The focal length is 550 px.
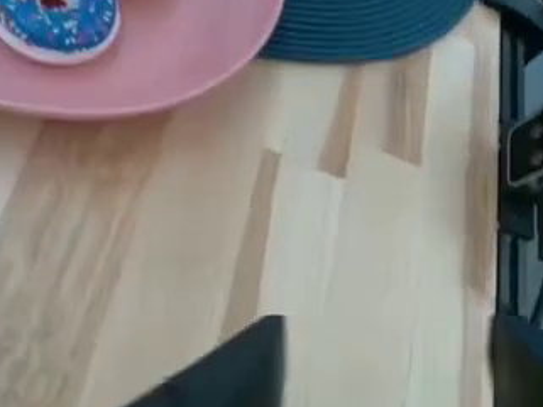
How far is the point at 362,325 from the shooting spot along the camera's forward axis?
249mm

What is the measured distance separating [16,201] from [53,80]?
0.164 ft

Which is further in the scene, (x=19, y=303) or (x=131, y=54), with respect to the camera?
(x=131, y=54)

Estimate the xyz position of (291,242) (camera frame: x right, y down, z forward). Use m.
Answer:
(0.010, 0.018, 0.254)

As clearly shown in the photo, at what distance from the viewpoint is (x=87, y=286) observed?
216 mm

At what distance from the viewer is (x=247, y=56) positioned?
243 millimetres

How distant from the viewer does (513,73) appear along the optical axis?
0.362m

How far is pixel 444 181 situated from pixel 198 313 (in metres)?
0.159

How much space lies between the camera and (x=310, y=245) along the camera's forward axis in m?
0.256

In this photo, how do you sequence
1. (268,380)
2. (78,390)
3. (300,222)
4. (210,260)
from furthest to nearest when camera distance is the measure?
(300,222) > (210,260) > (78,390) > (268,380)

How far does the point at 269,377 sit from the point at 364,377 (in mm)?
167

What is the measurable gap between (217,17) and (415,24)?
136 millimetres

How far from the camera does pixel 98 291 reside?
217 millimetres

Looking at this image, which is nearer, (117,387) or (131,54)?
(117,387)

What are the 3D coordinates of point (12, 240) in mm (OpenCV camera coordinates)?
(-94, 14, 214)

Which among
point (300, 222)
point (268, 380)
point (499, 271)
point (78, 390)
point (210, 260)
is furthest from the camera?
point (499, 271)

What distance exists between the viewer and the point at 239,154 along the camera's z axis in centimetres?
26.2

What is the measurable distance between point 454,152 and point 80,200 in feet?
0.665

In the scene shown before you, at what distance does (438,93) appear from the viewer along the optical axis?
328mm

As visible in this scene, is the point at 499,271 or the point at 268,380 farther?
the point at 499,271

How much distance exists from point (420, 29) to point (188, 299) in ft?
0.737

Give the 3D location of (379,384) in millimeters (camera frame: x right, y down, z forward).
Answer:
(49, 82, 240)

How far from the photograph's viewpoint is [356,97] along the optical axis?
11.90 inches
